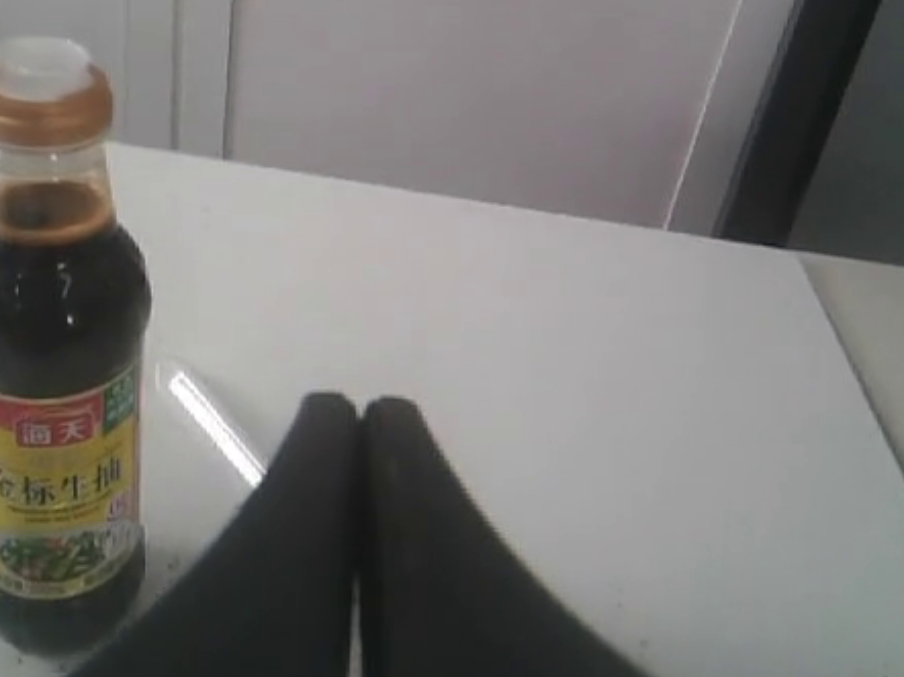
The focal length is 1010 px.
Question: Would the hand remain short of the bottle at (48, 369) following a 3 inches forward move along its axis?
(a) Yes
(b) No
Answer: a

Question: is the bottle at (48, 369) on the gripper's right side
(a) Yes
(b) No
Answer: b

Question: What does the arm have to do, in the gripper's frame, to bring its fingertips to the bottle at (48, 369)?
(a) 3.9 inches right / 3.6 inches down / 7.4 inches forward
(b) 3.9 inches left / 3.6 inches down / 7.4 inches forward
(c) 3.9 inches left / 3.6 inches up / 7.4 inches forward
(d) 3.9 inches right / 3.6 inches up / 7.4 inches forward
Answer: b

